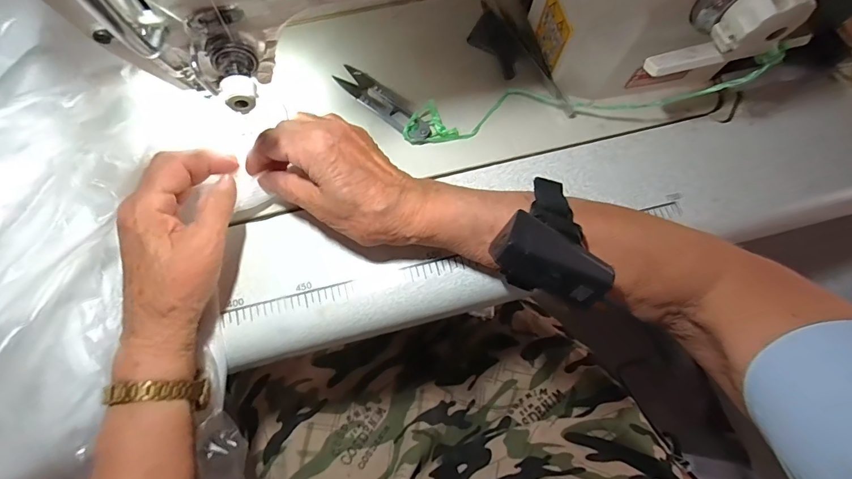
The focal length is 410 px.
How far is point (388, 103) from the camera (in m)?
0.340
